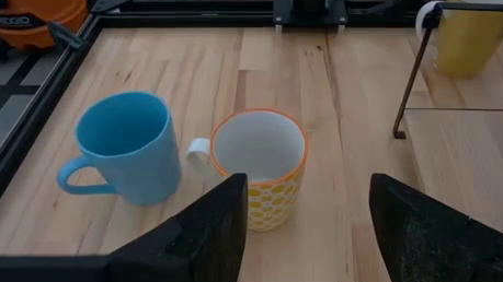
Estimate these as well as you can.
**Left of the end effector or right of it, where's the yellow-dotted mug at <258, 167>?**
left

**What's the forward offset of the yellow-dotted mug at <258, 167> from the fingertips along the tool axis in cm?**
approx. 21.2 cm

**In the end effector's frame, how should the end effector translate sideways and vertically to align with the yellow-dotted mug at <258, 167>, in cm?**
left 3.5 cm, down 9.3 cm

